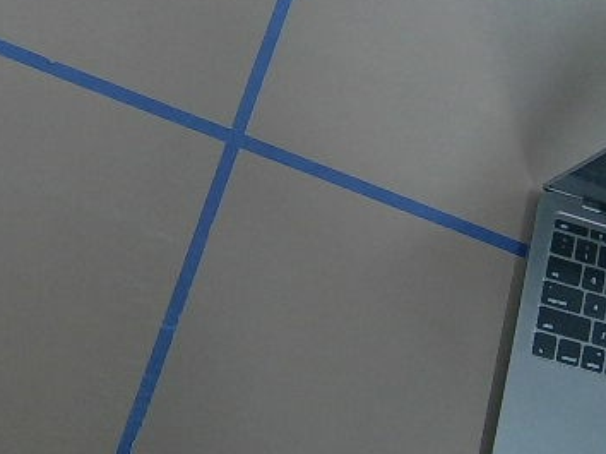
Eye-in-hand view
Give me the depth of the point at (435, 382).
About 56.0 centimeters from the camera.
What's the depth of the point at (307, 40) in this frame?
56.9 centimeters, roughly.
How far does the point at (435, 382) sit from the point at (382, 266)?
The distance is about 8.8 centimeters.
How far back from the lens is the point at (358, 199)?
56.3 centimeters, roughly.
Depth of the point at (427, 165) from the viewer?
The depth is 58.0 centimeters.
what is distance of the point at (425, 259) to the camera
57.0 centimeters from the camera.
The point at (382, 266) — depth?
I'd estimate 56.1 centimeters.
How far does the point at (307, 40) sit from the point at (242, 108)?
It comes to 7.1 centimeters.
